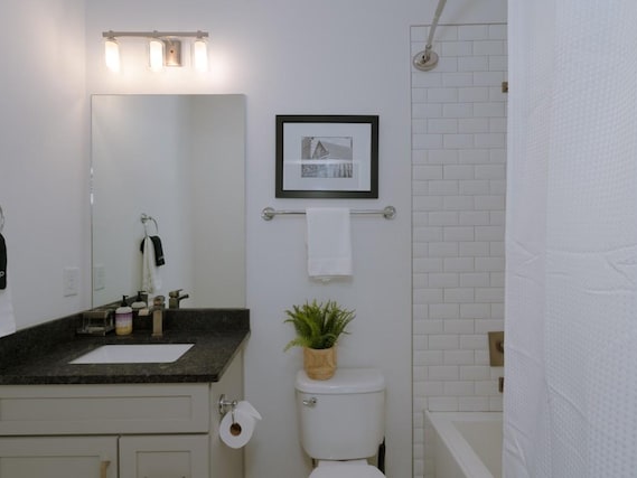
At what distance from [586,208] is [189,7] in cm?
187

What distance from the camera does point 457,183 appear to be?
1645 mm

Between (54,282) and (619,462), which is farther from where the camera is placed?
(54,282)

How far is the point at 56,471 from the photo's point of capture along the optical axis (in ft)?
3.53

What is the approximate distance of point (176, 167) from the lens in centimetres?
165

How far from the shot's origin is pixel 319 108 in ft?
5.39

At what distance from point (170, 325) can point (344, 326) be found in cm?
83

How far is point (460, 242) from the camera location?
64.8 inches

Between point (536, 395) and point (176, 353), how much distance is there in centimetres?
130

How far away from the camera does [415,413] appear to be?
164 cm

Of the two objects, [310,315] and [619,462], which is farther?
[310,315]

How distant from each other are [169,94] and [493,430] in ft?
7.23

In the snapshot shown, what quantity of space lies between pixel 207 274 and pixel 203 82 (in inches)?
36.6

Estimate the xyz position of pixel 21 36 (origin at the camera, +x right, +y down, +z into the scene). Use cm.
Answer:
(-111, -76, 127)

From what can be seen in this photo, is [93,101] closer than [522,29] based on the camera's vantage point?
No

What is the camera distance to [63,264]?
58.8 inches

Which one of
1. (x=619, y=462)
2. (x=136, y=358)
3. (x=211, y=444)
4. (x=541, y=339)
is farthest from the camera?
(x=136, y=358)

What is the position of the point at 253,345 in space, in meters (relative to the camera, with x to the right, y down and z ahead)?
(-0.32, 0.52, 1.65)

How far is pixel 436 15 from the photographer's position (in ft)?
4.62

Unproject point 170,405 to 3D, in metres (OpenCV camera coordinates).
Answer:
(-0.47, 0.53, 1.09)

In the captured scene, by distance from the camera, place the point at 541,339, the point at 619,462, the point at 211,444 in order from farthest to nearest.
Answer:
1. the point at 211,444
2. the point at 541,339
3. the point at 619,462

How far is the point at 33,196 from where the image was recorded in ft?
4.34

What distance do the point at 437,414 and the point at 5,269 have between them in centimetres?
180
